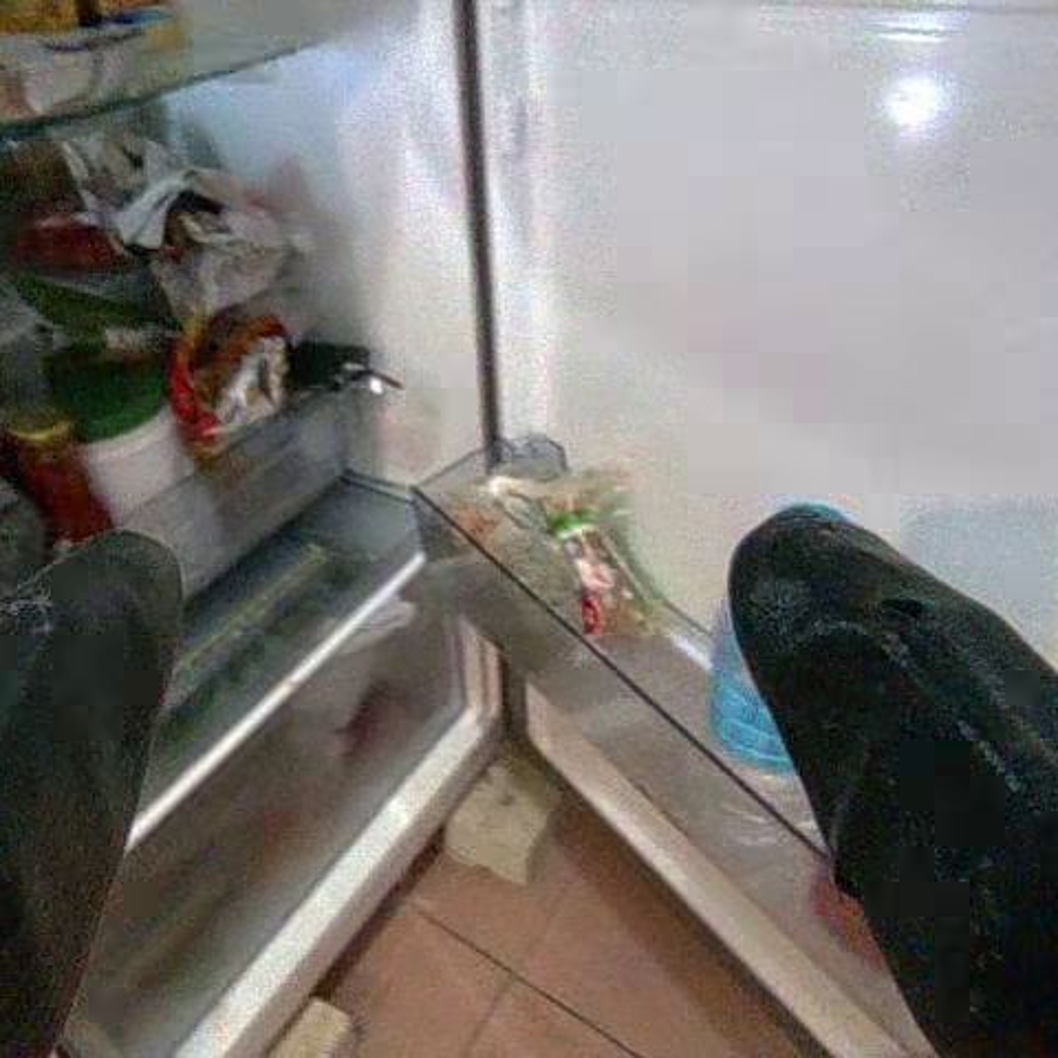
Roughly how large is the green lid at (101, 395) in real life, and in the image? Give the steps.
Physical size: about 7.7 cm
Opposite edges: (54, 395), (164, 395)
Size in pixels = 164 - 54 = 110 px
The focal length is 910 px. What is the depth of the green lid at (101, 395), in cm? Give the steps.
Depth = focal length * physical size / size in pixels = 910 * 7.7 / 110 = 63.7 cm
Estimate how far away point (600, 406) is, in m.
0.640
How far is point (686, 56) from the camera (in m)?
0.480
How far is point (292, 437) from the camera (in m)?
0.774
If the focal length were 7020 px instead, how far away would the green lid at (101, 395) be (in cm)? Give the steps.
Depth = focal length * physical size / size in pixels = 7020 * 7.7 / 110 = 491.4 cm
